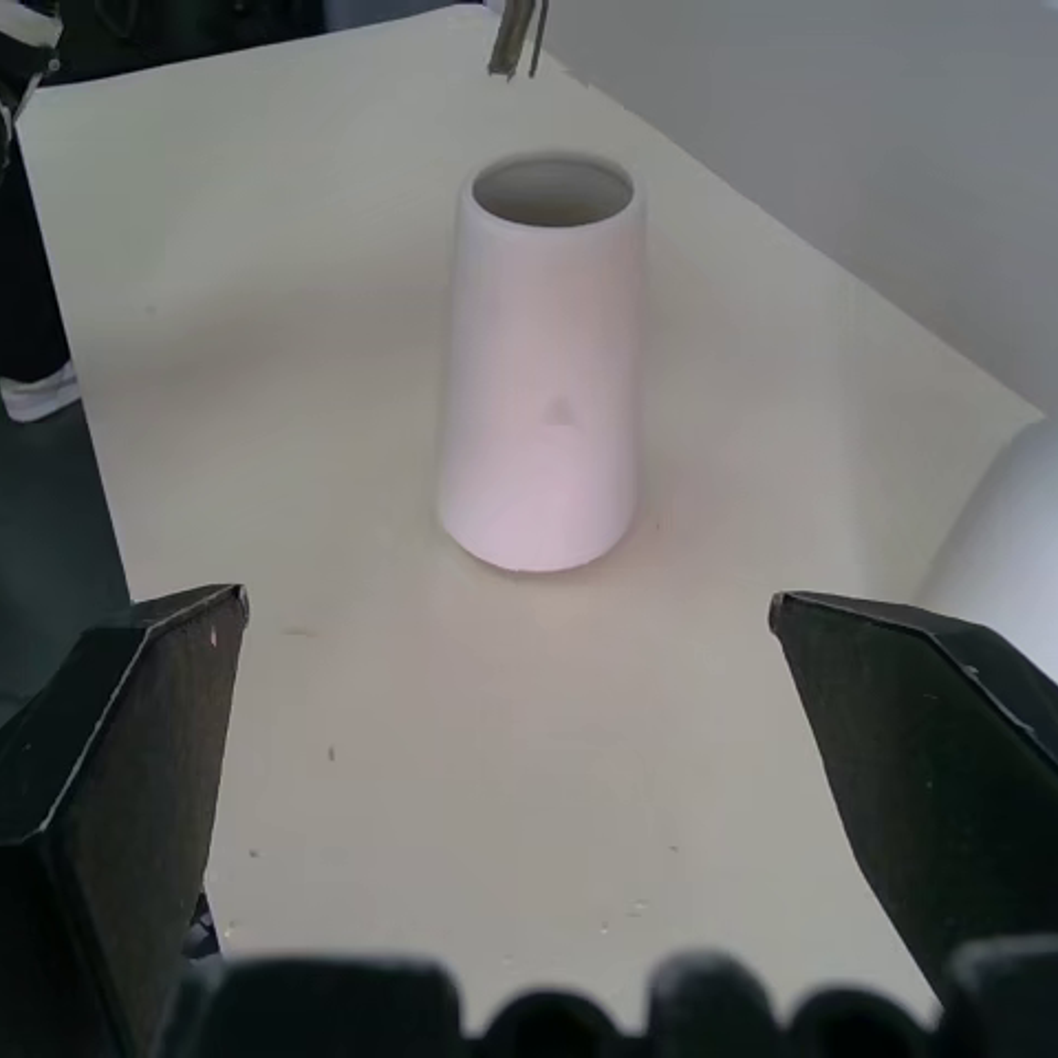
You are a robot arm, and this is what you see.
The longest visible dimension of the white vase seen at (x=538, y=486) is 146 mm.
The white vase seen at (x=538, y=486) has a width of 64 mm.
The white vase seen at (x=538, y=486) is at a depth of 307 mm.
